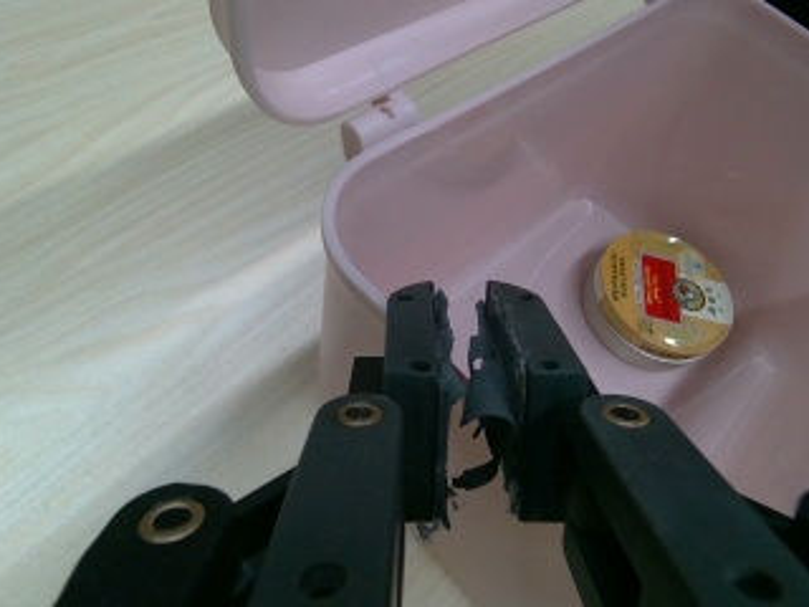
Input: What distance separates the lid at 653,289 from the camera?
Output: Approximately 26.5 centimetres.
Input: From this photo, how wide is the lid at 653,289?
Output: It's about 6.9 centimetres across.
